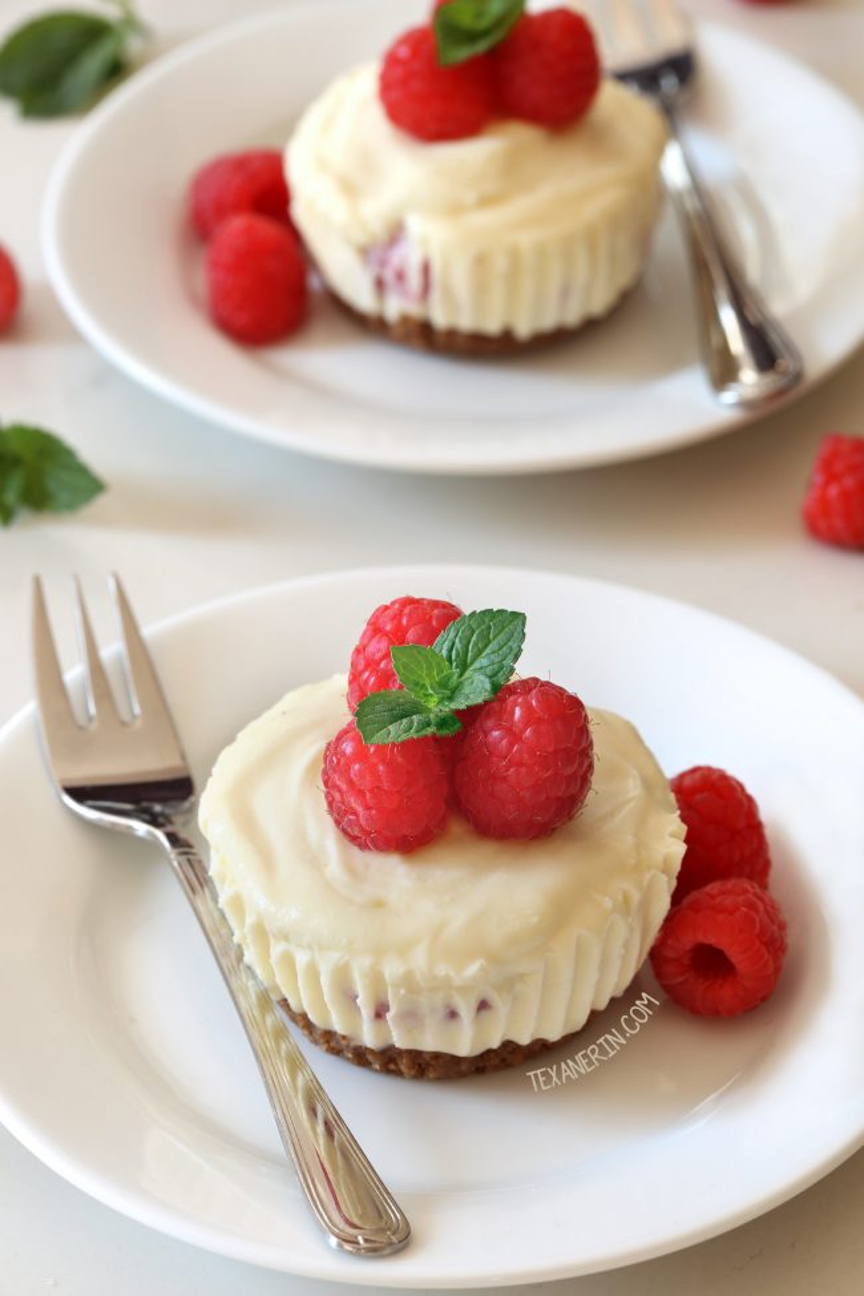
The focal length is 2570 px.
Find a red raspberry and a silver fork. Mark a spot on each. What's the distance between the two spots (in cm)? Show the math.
Red raspberry: at (524, 760), depth ≈ 35.0 cm
Silver fork: at (160, 811), depth ≈ 40.1 cm
Gap in the image plane ≈ 5.6 cm
Depth gap = 40.1 − 35.0 = 5.1 cm
Straight-line distance = √(gap in the image plane² + depth gap²) = √(5.6² + 5.1²) = 7.6 cm
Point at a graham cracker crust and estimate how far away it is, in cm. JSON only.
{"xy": [418, 1056], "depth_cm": 36.7}
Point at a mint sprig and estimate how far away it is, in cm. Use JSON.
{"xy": [447, 675], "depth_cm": 35.7}
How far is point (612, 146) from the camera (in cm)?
51.8
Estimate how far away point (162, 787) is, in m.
0.404
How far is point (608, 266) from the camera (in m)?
0.516
